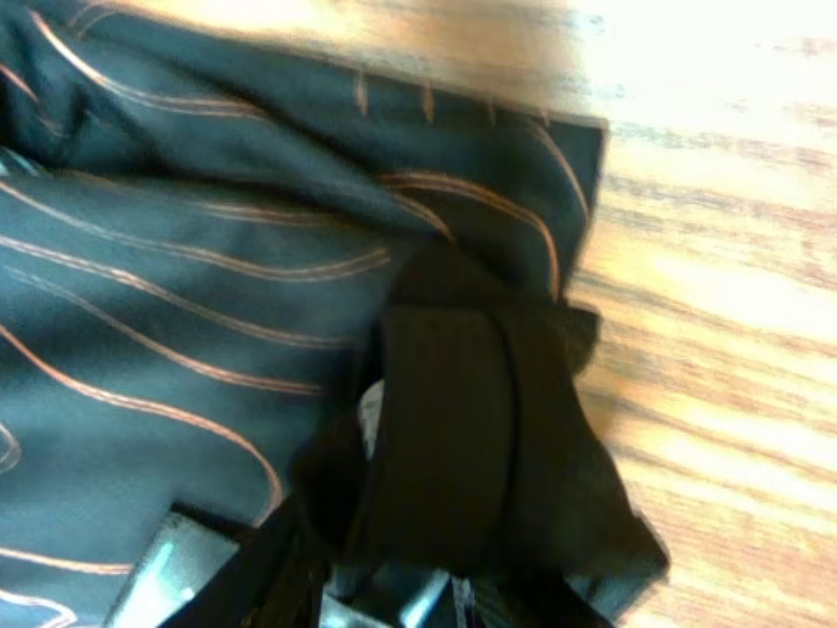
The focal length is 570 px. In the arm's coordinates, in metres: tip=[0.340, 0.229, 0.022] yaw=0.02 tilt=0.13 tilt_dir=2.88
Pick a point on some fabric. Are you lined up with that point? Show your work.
Fabric: at (114, 279)
Spot straight below the gripper: (401, 430)
Offset right in the image ≈ -0.059 m
Offset up in the image ≈ 0.030 m
Image right, in the arm's axes = (cos(yaw), sin(yaw)) = (cos(0.02), sin(0.02)) = (1.000, 0.020)
Image up, in the arm's axes = (-sin(yaw), cos(yaw)) = (-0.020, 1.000)
Move = offset right · image right + offset up · image up = -0.059 · (1.000, 0.020) + 0.030 · (-0.020, 1.000) = (-0.060, 0.029) m
Target = tip + move = (0.340, 0.229) + (-0.060, 0.029) = (0.280, 0.258) m
Length of the move = √((-0.060)² + 0.029²) = 0.067 m
Lined up (within 0.02 m)? 0.067 ≥ 0.02, so no
